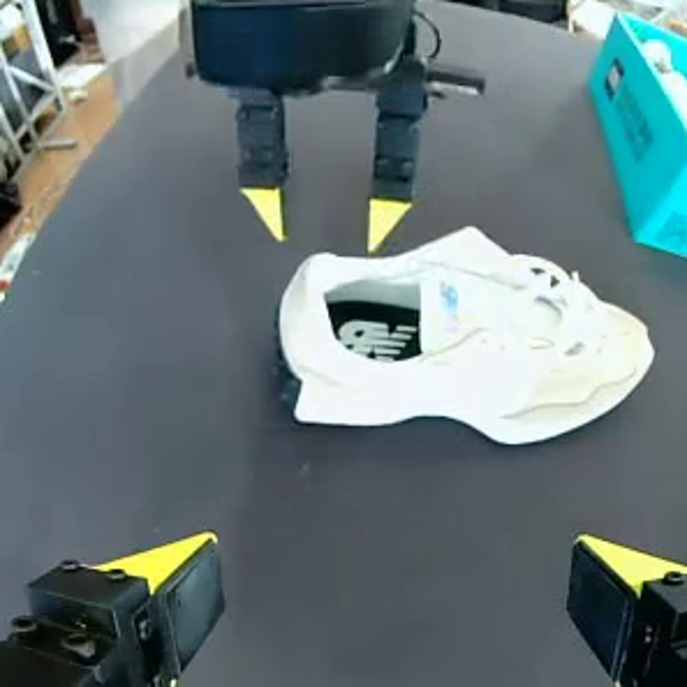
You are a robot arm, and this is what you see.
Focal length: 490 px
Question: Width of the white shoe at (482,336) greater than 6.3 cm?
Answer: yes

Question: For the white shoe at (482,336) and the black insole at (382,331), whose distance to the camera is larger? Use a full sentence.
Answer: Of the white shoe at (482,336) and the black insole at (382,331), the more distant from the viewpoint is the black insole.

